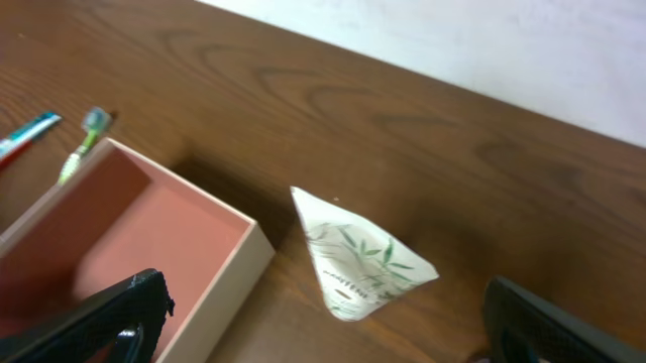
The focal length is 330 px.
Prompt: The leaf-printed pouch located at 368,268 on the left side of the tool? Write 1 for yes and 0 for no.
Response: 0

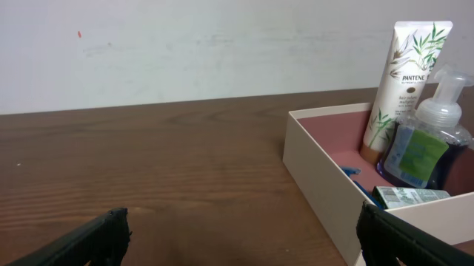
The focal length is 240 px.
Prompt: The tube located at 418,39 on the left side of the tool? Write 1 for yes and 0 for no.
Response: 0

